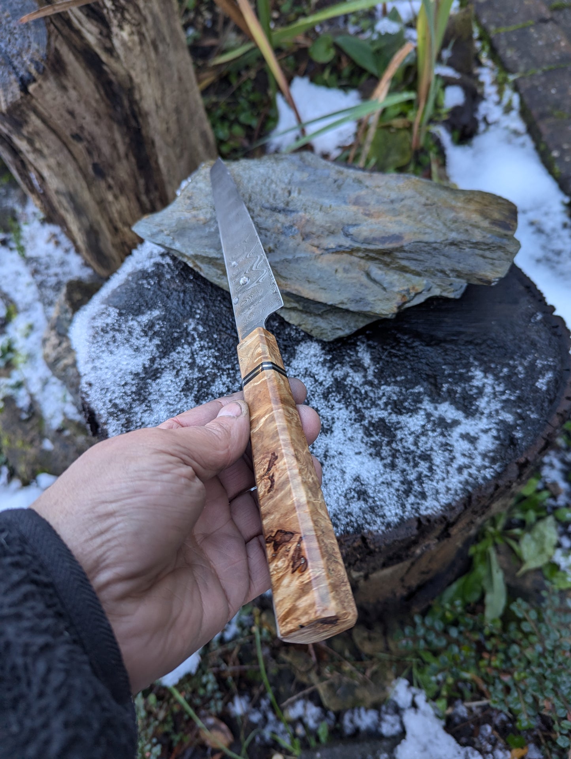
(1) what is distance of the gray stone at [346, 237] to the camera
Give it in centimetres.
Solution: 37.8 cm.
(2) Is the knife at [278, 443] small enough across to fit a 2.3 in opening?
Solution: yes
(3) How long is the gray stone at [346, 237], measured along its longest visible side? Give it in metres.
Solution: My estimate is 0.230 m.
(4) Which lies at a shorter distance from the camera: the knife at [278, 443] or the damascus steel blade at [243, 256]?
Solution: The knife, I think.
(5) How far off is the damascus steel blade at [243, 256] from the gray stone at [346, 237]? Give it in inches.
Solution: Estimated: 2.6 in.
